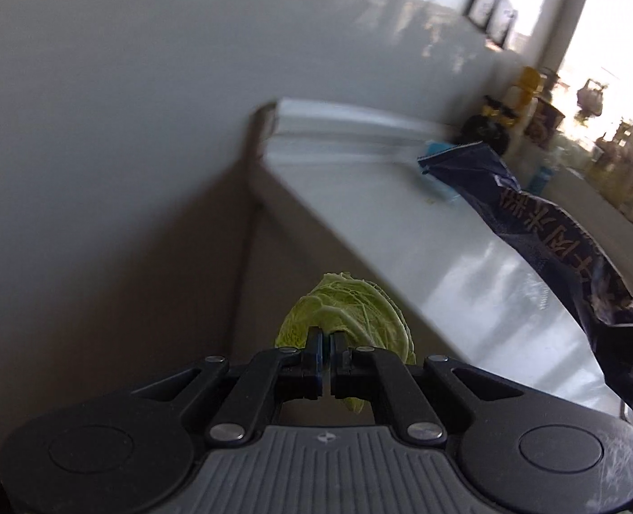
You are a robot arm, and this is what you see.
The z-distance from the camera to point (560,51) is 47.5 centimeters.
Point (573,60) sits 46.6 centimeters from the camera.
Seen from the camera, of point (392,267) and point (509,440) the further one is point (392,267).
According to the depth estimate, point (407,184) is 35.5 centimeters from the camera.
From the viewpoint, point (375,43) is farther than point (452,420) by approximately 21.8 centimeters.
